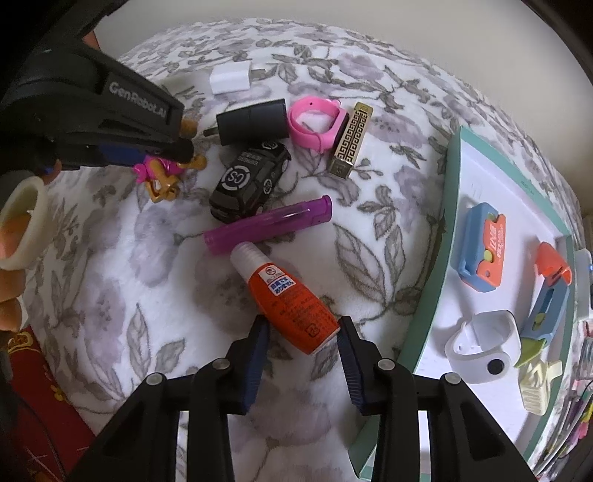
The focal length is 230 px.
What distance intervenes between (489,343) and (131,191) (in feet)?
1.000

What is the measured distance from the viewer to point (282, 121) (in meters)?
0.135

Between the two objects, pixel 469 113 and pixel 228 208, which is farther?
pixel 469 113

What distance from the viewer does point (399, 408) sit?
5.2 centimetres

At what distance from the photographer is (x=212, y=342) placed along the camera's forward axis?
0.423 ft

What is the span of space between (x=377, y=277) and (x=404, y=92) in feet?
0.766

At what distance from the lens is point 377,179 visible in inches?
6.41

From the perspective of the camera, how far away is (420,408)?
0.061m

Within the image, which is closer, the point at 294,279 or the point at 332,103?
the point at 294,279

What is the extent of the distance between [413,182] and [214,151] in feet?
0.551

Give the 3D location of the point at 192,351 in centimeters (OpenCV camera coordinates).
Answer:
(-7.0, 5.8, 12.7)

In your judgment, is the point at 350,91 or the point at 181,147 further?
the point at 350,91

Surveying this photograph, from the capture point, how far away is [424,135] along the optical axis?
0.594 ft

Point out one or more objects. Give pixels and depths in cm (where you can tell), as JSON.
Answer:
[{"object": "pink watch band", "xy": [315, 122]}, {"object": "orange glue bottle", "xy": [287, 297], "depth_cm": 10.9}, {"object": "blue-orange utility knife", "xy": [482, 248], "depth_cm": 12.7}, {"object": "white watch band", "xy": [482, 345]}, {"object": "black toy car", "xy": [248, 182], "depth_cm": 12.9}, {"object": "purple pen case", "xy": [267, 224], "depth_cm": 13.4}]

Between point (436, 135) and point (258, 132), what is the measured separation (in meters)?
0.183

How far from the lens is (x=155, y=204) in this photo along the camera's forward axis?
0.152m

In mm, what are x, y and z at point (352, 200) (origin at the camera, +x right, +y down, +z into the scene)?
(37, -44, 157)

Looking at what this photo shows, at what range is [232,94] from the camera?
18.9cm
